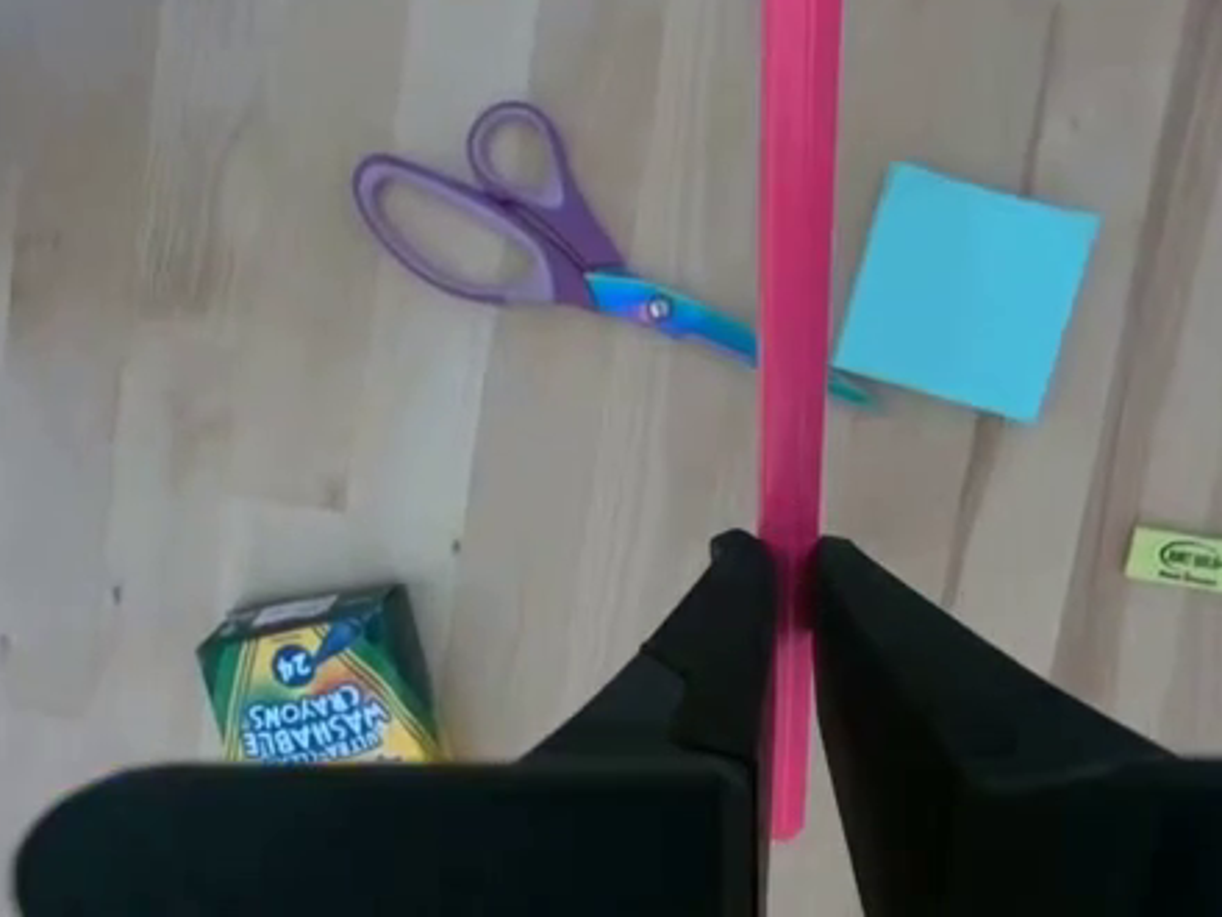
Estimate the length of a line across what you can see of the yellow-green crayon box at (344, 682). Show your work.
Physical size ≈ 7.3 cm
Edges: (213, 702), (422, 671)
Size in pixels = √((422 − 213)² + (702 − 671)²) = 211 px
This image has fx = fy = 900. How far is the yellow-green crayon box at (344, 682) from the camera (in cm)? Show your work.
Distance = focal length × physical size / size in pixels = 900 × 7.3 / 211 = 31.1 cm
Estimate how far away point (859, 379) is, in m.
0.34
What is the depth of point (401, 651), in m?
0.33
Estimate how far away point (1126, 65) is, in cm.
32.8
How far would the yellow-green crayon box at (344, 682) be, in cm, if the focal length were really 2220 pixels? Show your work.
Distance = focal length × physical size / size in pixels = 2220 × 7.3 / 211 = 76.8 cm
